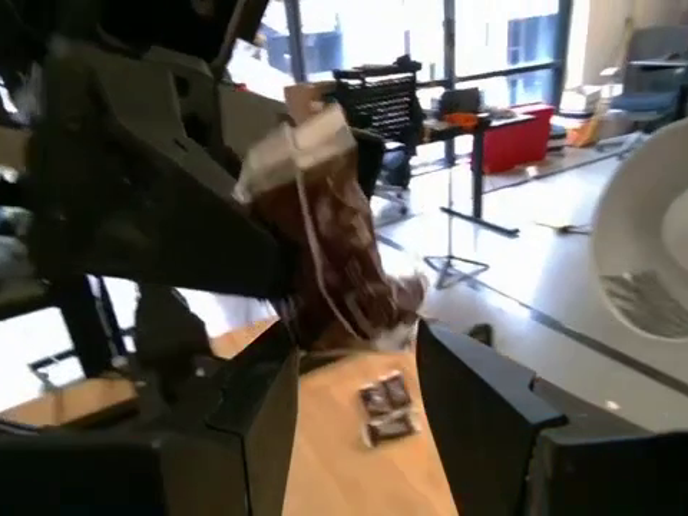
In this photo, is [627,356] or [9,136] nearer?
[9,136]

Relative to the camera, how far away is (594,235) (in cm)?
33.4

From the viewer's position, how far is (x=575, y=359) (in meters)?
2.076

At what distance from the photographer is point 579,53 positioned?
471.3 centimetres

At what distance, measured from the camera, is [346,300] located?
89mm

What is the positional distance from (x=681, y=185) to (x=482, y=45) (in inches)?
183.23

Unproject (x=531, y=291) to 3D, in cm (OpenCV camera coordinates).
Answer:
(104.6, 18.9, 264.9)

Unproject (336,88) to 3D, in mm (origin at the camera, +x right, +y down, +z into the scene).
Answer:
(-44, -898, 2451)

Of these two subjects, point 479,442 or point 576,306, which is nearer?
point 479,442

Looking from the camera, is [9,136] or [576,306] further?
[576,306]

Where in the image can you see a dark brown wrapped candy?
(334, 245)

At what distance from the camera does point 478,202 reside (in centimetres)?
362.3

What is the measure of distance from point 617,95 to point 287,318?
17.621 feet

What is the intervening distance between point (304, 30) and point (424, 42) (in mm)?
1100

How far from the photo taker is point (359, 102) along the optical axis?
2.456m

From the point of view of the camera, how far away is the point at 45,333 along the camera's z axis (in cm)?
250.9

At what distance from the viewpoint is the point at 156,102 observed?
0.390ft

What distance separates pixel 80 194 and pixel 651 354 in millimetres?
2431
